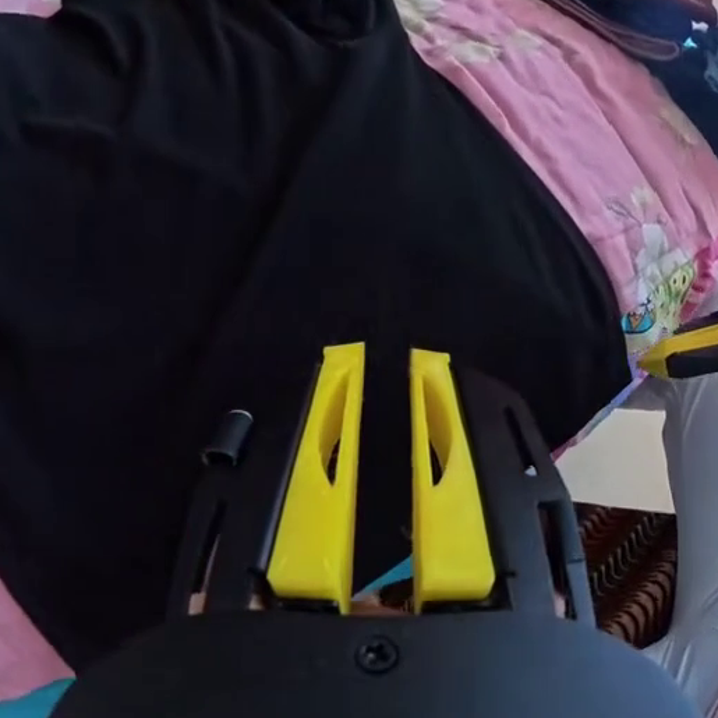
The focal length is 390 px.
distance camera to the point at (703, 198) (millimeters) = 399
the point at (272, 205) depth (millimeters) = 265
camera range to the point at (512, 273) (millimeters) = 297
